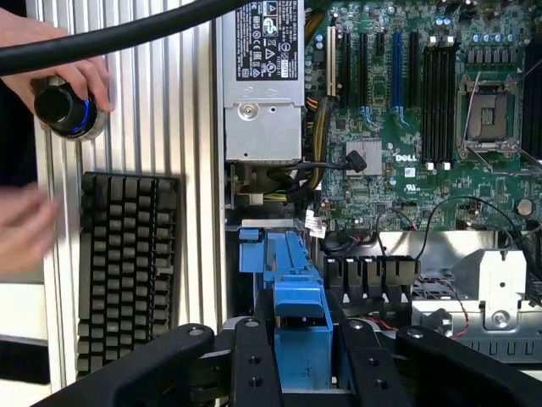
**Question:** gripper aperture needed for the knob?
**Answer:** Around 5.5 cm

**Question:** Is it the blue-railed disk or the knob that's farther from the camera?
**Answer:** The knob

